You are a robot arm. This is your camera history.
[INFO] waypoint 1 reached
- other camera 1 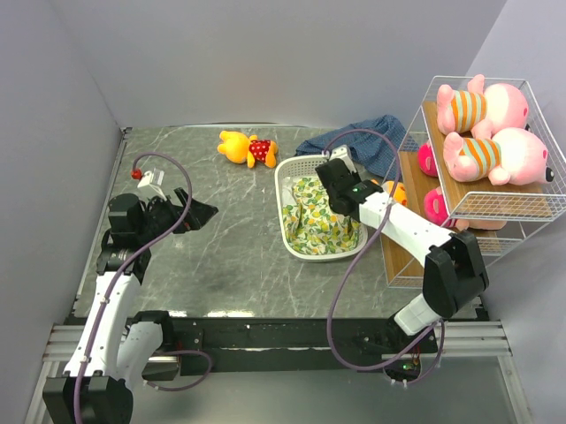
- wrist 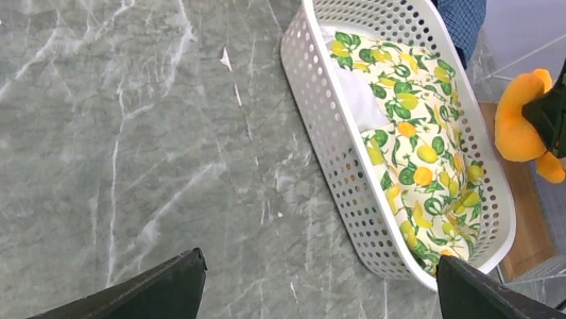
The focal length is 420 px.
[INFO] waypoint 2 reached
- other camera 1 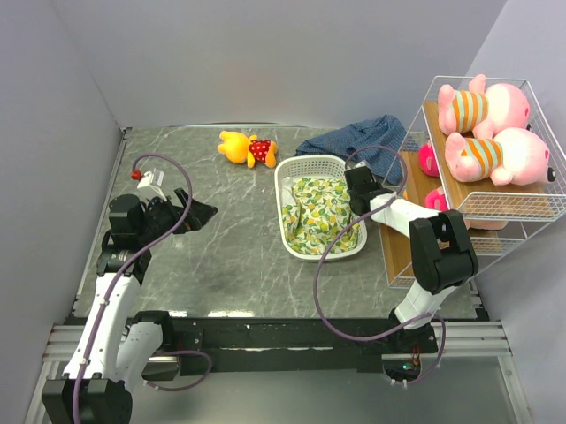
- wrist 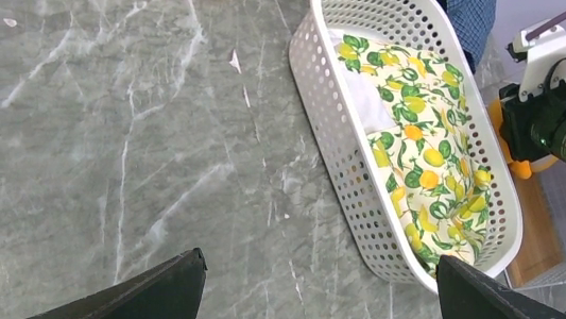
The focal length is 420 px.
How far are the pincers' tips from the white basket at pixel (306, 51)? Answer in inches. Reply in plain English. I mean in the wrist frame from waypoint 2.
Around 12.4 in to the white basket at pixel (306, 51).
